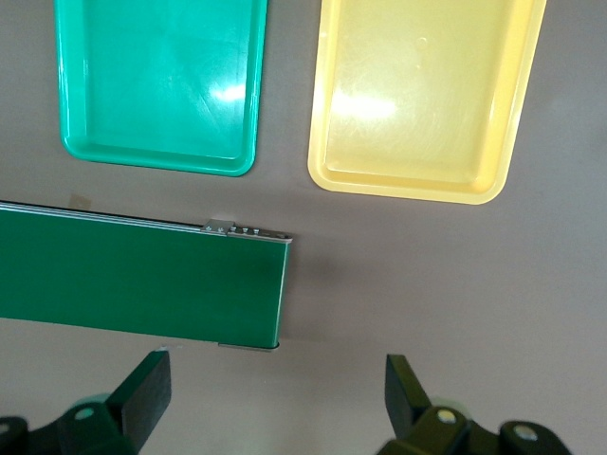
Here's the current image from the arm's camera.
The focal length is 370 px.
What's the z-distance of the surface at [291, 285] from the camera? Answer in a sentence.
The camera is separated from the surface at [291, 285] by 55.0 centimetres.
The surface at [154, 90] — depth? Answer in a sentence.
The distance between the lens and the surface at [154, 90] is 48.1 centimetres.
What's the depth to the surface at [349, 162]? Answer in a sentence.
The surface at [349, 162] sits 50.5 centimetres from the camera.
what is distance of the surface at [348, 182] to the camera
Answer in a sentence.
From the lens, the surface at [348, 182] is about 49.1 centimetres away.
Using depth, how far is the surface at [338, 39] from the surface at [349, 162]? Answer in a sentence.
The straight-line distance between the surface at [338, 39] and the surface at [349, 162] is 15.7 centimetres.
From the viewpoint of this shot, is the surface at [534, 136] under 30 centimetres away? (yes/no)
no
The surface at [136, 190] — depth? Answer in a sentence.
The camera sees the surface at [136, 190] at a depth of 51.5 centimetres.
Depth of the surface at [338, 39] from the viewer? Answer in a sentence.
The distance from the camera to the surface at [338, 39] is 46.7 centimetres.
